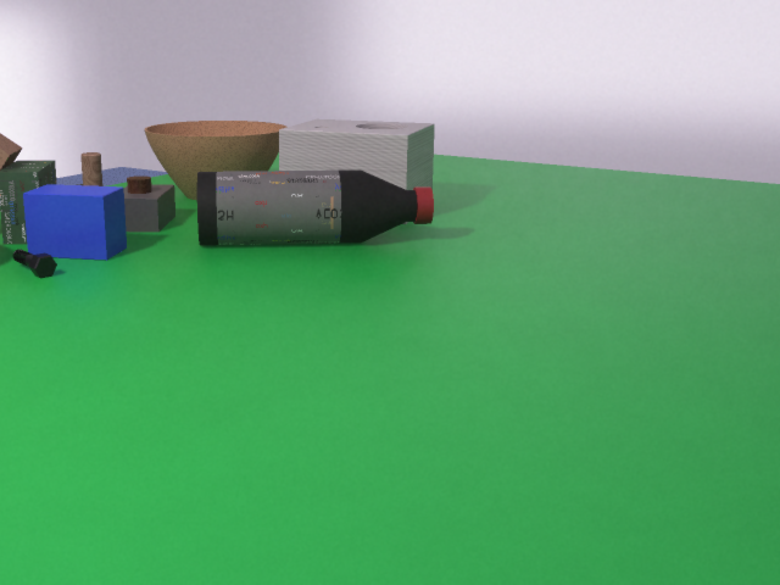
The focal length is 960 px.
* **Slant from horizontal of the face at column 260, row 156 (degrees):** 63
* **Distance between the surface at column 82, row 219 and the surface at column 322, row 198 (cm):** 18.4
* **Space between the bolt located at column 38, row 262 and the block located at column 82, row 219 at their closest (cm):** 2.3
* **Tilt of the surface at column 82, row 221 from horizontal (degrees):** 90
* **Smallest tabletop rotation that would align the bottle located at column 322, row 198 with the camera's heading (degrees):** 81
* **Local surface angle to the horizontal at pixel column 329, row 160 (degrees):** 90
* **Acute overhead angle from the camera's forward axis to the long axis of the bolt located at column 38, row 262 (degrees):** 46
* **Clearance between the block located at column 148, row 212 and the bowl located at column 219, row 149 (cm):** 5.0
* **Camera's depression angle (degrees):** 16
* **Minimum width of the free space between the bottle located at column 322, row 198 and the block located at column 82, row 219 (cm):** 5.8
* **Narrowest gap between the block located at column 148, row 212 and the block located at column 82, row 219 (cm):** 5.7
